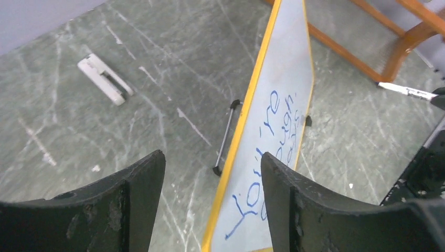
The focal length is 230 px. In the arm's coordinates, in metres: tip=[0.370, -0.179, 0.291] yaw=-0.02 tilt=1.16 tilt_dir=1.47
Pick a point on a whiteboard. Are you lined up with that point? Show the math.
Whiteboard: pixel (278, 120)
Going straight down, the gripper lands at: (189, 176)
Offset right in the image ≈ 0.104 m
Offset up in the image ≈ 0.065 m
Image right, in the arm's axes = (cos(yaw), sin(yaw)) = (cos(-0.02), sin(-0.02)) = (1.000, -0.020)
Image up, in the arm's axes = (-sin(yaw), cos(yaw)) = (0.020, 1.000)
Move = offset right × image right + offset up × image up = 0.104 × (1.000, -0.020) + 0.065 × (0.020, 1.000) = (0.105, 0.063) m
Target = tip + move = (0.370, -0.179) + (0.105, 0.063) = (0.475, -0.116) m
Distance to move = √(0.105² + 0.063²) = 0.122 m
Lined up (within 0.02 m)? 0.122 ≥ 0.02, so no
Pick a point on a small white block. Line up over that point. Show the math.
Small white block: pixel (102, 79)
Going straight down, the gripper lands at: (189, 176)
Offset right in the image ≈ -0.162 m
Offset up in the image ≈ 0.164 m
Image right, in the arm's axes = (cos(yaw), sin(yaw)) = (cos(-0.02), sin(-0.02)) = (1.000, -0.020)
Image up, in the arm's axes = (-sin(yaw), cos(yaw)) = (0.020, 1.000)
Move = offset right × image right + offset up × image up = -0.162 × (1.000, -0.020) + 0.164 × (0.020, 1.000) = (-0.159, 0.167) m
Target = tip + move = (0.370, -0.179) + (-0.159, 0.167) = (0.211, -0.012) m
Distance to move = √((-0.159)² + 0.167²) = 0.231 m
Lined up before moving (within 0.02 m)? 0.231 ≥ 0.02, so no
